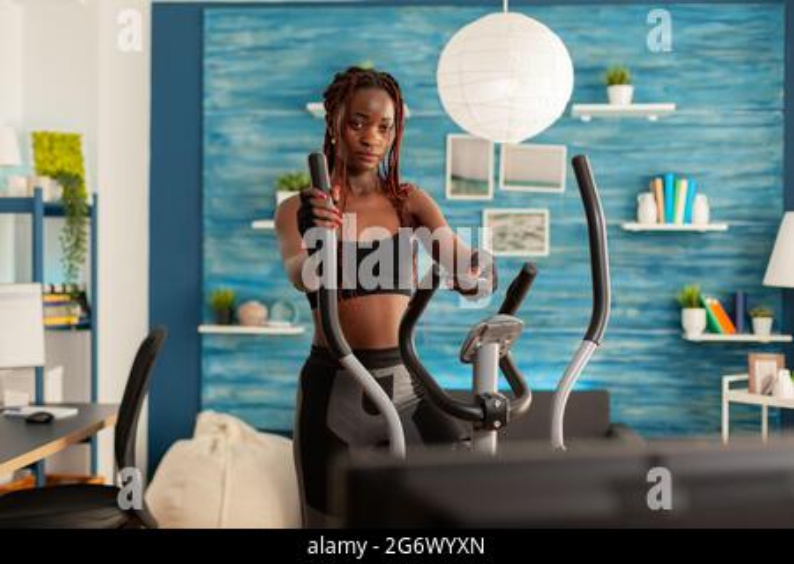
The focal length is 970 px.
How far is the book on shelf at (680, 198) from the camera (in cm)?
414.1
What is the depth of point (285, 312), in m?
4.36
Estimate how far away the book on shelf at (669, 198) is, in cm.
415.6
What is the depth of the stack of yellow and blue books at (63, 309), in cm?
412.9
